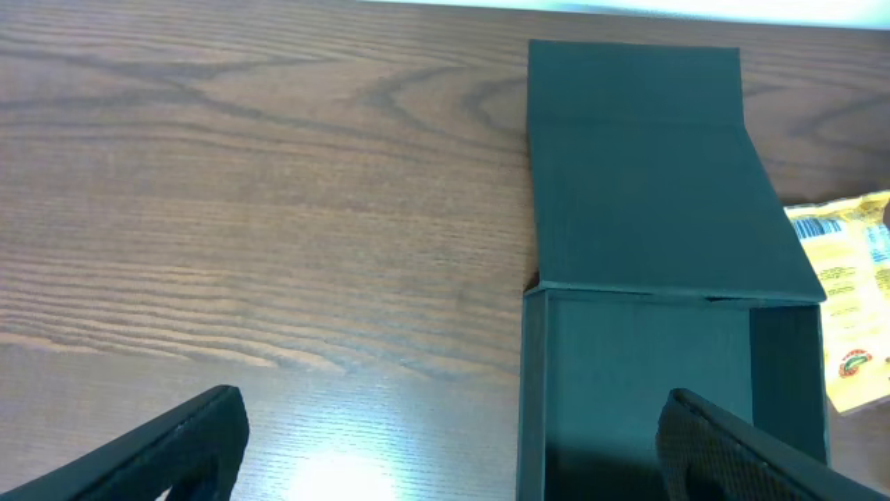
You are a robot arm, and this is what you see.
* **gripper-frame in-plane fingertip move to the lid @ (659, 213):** right 17.0cm and down 6.0cm
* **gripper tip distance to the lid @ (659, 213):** 32.3cm
